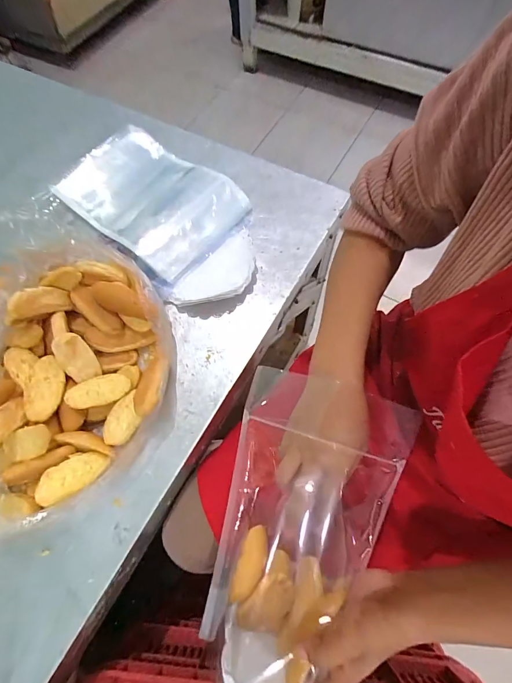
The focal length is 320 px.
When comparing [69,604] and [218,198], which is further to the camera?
[218,198]

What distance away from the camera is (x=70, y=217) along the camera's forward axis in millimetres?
579

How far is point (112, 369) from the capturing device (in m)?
0.453

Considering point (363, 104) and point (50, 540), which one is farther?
point (363, 104)

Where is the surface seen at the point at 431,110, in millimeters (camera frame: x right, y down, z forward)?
(134, -177, 247)

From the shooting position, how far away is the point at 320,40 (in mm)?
1565

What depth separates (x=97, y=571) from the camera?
1.220ft

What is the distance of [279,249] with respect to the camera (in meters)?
0.526

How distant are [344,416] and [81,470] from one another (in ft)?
1.017

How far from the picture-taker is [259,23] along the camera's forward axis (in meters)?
1.653

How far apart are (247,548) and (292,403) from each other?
0.552ft

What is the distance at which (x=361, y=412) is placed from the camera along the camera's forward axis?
1.042ft

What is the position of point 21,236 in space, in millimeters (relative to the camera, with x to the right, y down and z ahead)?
(-357, -159, 490)

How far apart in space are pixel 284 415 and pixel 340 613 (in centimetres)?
18.4

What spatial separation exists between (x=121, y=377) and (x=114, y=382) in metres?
0.011

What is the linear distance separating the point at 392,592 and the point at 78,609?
0.337m

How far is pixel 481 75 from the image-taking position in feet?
0.705

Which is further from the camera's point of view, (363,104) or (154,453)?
(363,104)

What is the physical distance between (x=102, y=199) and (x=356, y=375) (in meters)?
0.521

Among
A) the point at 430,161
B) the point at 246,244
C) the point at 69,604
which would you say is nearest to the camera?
the point at 430,161

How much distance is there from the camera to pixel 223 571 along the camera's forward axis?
35.1 cm

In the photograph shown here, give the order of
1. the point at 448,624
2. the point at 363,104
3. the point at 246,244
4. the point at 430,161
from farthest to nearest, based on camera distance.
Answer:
the point at 363,104
the point at 246,244
the point at 448,624
the point at 430,161

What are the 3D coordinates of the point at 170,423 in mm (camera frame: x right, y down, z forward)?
(-114, 109, 430)
